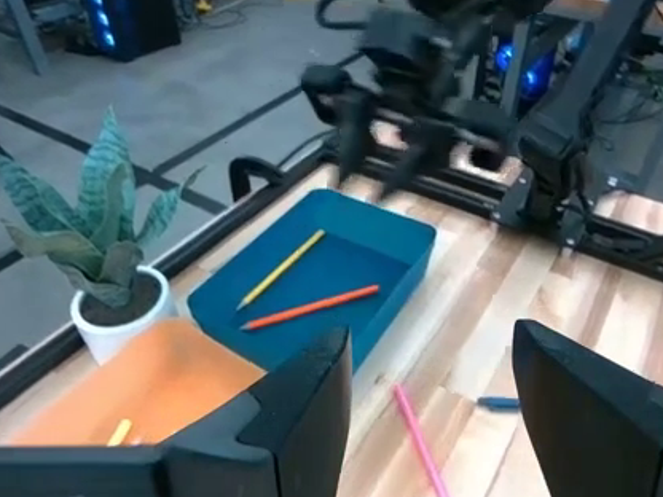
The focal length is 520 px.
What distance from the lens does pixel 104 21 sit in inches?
122.75

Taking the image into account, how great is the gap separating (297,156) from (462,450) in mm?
602

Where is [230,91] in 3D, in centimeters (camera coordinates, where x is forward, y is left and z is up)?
(294.2, 55.4, 87.1)

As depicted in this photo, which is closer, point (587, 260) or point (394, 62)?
point (394, 62)

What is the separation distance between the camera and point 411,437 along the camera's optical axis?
496 millimetres

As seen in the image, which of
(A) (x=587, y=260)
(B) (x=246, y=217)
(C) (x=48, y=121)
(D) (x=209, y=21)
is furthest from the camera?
(D) (x=209, y=21)

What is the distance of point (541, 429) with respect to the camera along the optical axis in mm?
87

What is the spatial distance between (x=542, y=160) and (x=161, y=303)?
471mm

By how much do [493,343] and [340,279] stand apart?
0.673 ft

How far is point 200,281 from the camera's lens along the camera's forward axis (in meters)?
0.672

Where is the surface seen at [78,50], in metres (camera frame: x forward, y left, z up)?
(3.431, 1.587, 1.255)

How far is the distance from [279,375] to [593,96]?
61.6 centimetres

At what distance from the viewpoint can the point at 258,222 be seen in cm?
75.7

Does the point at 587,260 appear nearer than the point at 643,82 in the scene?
Yes

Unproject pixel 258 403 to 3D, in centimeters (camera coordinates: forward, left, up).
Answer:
(7.1, 1.0, -2.1)

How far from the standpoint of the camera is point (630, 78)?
8.271ft

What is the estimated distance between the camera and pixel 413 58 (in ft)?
1.235

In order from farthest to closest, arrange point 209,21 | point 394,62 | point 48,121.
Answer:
point 209,21 → point 48,121 → point 394,62

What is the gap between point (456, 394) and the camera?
52.9 cm

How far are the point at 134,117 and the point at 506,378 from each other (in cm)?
263.1

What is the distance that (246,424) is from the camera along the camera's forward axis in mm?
65

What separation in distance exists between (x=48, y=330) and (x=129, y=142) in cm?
114.9
